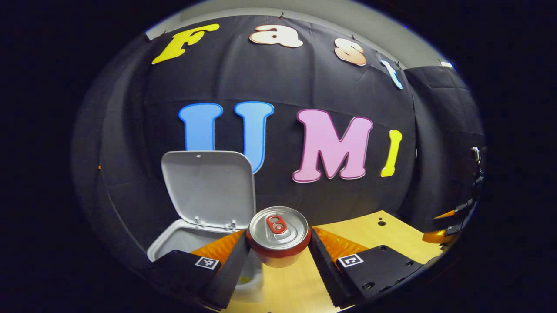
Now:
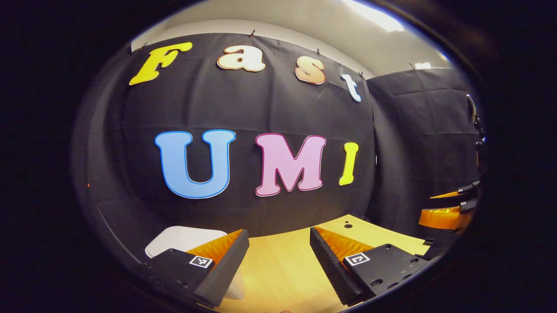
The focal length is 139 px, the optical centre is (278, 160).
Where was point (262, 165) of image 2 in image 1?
[303, 145]
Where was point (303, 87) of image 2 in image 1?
[345, 66]
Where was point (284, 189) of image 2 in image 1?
[325, 175]
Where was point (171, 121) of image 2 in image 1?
[199, 93]
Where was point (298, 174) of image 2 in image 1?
[342, 160]
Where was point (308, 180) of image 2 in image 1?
[352, 167]
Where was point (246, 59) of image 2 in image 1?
[281, 36]
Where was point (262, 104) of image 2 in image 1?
[304, 78]
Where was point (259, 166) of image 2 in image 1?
[300, 146]
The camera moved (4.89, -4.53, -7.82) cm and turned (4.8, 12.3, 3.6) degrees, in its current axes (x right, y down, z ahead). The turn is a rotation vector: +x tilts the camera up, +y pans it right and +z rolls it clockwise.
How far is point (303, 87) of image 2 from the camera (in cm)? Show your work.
Match in image 1: (345, 66)
Lens distortion: too large to triangulate
Estimated depth ~ 60.9 cm
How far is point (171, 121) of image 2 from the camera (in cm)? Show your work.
Match in image 1: (199, 93)
Lens distortion: too large to triangulate
Estimated depth ~ 42.8 cm
